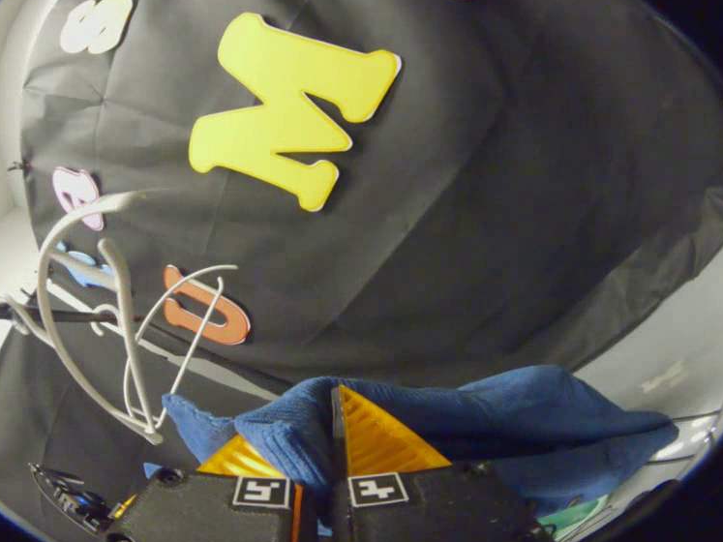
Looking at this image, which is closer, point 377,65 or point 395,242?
point 377,65

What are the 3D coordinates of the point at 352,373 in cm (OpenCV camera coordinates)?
(-2.0, 35.2, 90.1)

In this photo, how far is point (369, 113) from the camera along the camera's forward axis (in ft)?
1.38

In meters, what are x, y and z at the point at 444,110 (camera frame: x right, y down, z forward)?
(0.138, -0.277, 0.411)

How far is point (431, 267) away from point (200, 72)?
0.61 metres

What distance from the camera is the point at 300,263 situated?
63.8 centimetres

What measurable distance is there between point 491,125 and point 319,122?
0.28 m

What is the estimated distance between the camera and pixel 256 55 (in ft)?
1.14

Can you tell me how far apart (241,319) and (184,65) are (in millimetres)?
704

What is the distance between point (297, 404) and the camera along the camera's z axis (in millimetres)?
115

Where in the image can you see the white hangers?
[127,322]

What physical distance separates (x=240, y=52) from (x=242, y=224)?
37.5 centimetres

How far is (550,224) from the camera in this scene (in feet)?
1.82

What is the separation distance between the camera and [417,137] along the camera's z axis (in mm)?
447

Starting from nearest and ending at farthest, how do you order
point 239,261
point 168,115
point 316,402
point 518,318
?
point 316,402, point 168,115, point 239,261, point 518,318

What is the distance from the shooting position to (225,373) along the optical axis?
3.140 ft

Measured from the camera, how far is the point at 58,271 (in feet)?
2.54

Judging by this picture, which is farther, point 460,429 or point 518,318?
point 518,318
